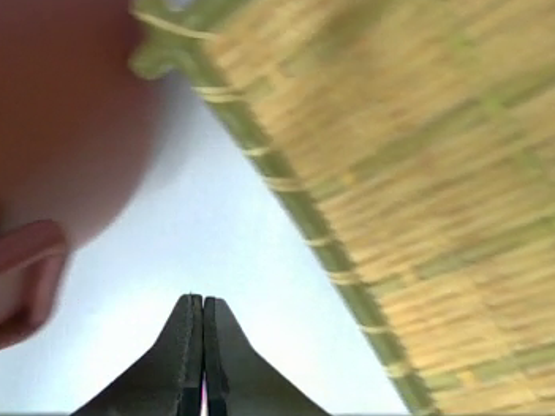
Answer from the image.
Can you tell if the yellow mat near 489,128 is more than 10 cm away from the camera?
Yep
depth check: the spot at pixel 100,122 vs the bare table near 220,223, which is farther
The bare table near 220,223
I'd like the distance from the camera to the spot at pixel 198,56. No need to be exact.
16 cm
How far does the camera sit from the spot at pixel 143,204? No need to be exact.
23 cm
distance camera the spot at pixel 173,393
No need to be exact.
9 cm
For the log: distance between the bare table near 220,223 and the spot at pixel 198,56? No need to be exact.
7 cm
